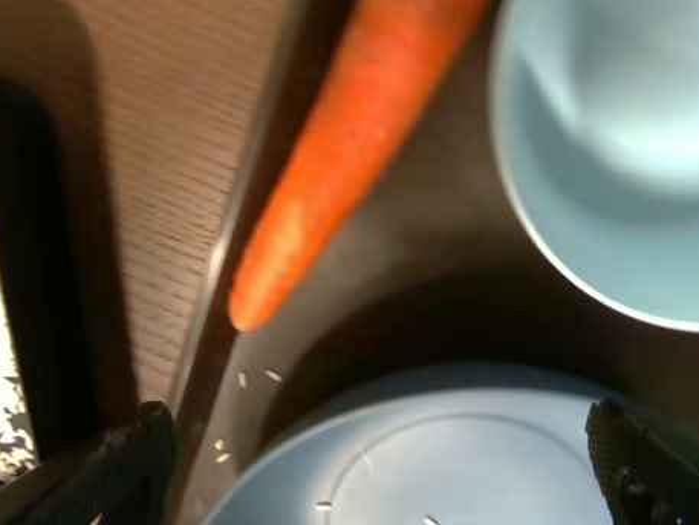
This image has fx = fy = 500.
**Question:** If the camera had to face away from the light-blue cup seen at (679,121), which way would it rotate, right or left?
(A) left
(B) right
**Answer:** A

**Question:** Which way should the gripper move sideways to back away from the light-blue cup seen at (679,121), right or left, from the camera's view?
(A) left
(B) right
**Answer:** A

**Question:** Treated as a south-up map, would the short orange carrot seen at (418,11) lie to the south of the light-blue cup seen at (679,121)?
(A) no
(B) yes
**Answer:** B

